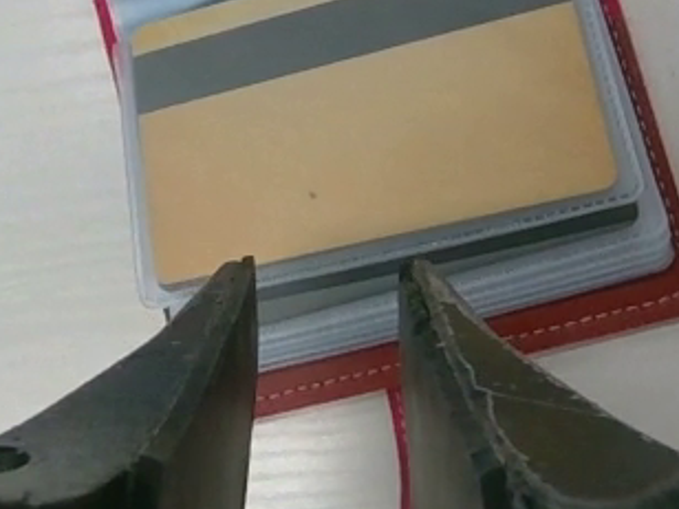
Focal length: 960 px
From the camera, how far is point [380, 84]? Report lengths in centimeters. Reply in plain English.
Point [380, 84] lies at roughly 18 cm from the camera.
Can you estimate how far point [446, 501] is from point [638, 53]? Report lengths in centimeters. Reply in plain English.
The real-world distance between point [638, 53] and point [446, 501] is approximately 12 cm.
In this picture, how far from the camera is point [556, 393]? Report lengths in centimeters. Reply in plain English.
By my estimate, point [556, 393] is 10 cm from the camera.
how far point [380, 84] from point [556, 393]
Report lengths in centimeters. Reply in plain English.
The actual distance between point [380, 84] and point [556, 393] is close to 9 cm.
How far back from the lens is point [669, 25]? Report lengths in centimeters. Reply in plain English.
The range from the camera to point [669, 25] is 18 cm.
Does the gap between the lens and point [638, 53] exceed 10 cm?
yes
